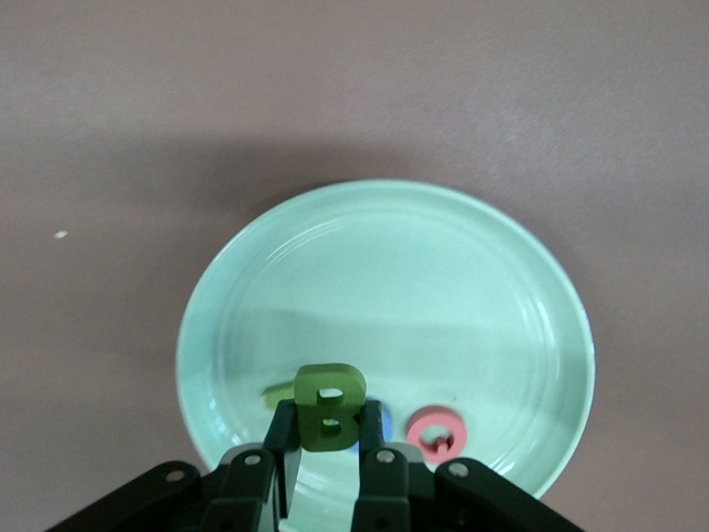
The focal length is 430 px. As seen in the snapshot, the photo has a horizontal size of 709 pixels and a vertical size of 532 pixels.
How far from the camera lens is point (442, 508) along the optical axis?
0.105 meters

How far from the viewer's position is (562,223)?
0.206 meters

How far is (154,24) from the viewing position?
196 millimetres

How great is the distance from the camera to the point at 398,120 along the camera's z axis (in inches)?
7.87

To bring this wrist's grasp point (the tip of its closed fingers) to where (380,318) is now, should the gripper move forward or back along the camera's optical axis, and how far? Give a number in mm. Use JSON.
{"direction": "forward", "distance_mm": 57}

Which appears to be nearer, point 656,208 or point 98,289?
point 656,208

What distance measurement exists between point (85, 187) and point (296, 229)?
0.112 m

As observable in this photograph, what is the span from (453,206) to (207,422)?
165 millimetres

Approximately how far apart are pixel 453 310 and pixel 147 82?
0.609 feet

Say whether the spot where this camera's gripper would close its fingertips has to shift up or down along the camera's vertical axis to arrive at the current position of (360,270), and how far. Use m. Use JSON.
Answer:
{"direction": "up", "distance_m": 0.058}

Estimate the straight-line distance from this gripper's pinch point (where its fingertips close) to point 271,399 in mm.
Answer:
74

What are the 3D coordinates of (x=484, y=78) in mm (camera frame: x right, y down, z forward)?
(58, -86, 193)

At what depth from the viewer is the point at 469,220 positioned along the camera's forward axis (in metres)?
0.197

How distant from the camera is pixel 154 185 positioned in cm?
21.5

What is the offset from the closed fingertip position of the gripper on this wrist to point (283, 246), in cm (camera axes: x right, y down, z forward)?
(-2.5, -7.0, 4.6)

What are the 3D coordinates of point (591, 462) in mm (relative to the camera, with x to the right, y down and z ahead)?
(131, 109, 237)

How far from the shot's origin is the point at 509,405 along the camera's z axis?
0.745 ft

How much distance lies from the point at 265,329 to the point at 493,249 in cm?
12.2

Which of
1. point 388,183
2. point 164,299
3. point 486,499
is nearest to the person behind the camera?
point 486,499

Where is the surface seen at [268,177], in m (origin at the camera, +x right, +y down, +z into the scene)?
(-0.043, -0.044, 0.210)

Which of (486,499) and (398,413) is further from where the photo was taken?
(398,413)

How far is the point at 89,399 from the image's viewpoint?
247mm

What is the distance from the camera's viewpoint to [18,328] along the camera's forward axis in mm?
239

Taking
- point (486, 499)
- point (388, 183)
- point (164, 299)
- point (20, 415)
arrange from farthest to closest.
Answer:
point (20, 415)
point (164, 299)
point (388, 183)
point (486, 499)

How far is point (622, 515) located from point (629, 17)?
0.855 feet

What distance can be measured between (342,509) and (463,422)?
0.277 ft

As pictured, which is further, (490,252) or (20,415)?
(20,415)
